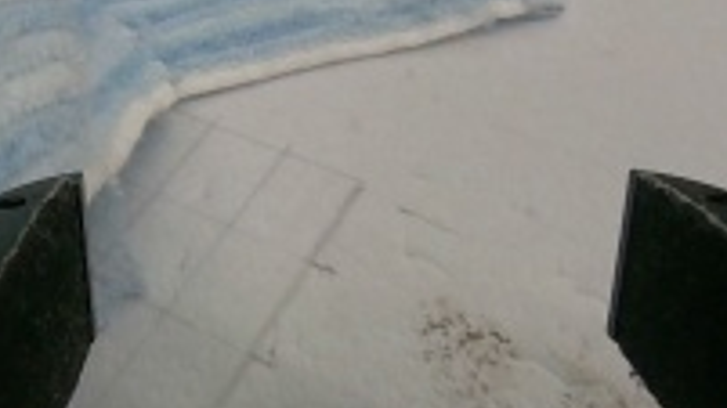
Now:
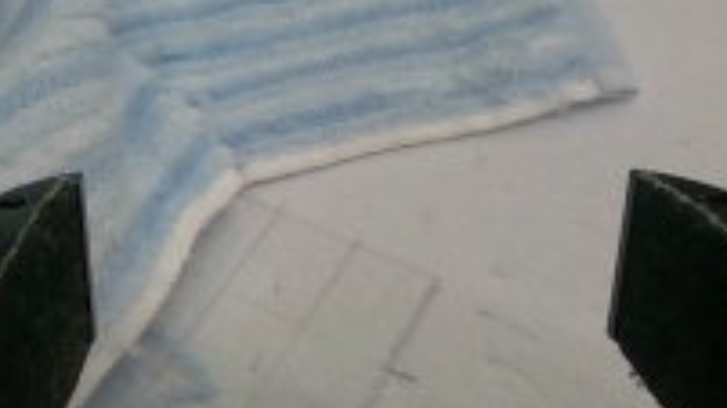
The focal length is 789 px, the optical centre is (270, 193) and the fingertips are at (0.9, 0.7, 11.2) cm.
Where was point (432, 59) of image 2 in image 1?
out of view
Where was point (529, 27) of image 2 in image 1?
out of view
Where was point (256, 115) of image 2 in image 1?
[192, 34]
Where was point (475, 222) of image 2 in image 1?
[400, 129]
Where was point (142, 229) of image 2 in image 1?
[76, 137]
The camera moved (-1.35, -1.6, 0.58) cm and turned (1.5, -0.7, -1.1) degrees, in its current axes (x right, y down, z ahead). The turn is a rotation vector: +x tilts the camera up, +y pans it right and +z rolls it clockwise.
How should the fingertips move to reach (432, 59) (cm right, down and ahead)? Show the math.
Same point in image 1: out of view, so can't triangulate
Estimated depth ≈ 21.4 cm
Right of the camera = (x - centre x) × depth / focal length = (432 - 270) × 21.4 / 789 = 4.4 cm
Down from the camera = (y - centre y) × depth / focal length = (59 - 193) × 21.4 / 789 = -3.6 cm
Offset = (right, down, depth) - fingertips = (4.4, -3.6, 21.4) - (0.9, 0.7, 11.2) = (3.5, -4.3, 10.2) cm
Would the fingertips close on that exact spot? no
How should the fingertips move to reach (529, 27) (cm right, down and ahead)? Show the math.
Same point in image 1: out of view, so can't triangulate
Estimated depth ≈ 22.0 cm
Right of the camera = (x - centre x) × depth / focal length = (529 - 270) × 22.0 / 789 = 7.2 cm
Down from the camera = (y - centre y) × depth / focal length = (27 - 193) × 22.0 / 789 = -4.6 cm
Offset = (right, down, depth) - fingertips = (7.2, -4.6, 22.0) - (0.9, 0.7, 11.2) = (6.3, -5.3, 10.8) cm
Would the fingertips close on that exact spot? no
